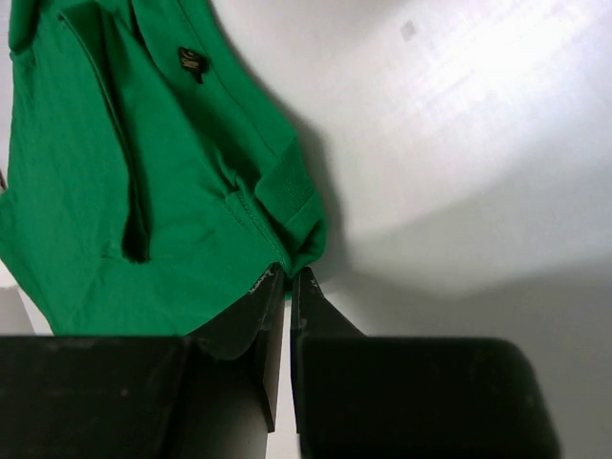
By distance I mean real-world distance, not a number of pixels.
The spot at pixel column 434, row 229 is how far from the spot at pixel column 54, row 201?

about 33.0 cm

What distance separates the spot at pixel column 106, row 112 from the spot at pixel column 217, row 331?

about 19.5 cm

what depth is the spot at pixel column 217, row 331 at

about 8.2 cm

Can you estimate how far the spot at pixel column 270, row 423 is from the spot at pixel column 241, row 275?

about 9.4 cm

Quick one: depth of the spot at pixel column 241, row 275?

about 18.4 cm

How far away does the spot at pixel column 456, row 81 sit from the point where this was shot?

about 11.0 cm

